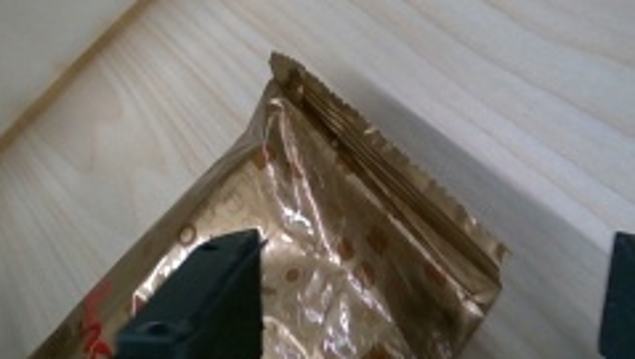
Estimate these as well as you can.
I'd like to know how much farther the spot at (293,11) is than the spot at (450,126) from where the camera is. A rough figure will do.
5 centimetres.
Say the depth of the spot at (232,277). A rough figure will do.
8 centimetres.
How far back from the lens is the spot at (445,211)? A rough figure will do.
12 centimetres.
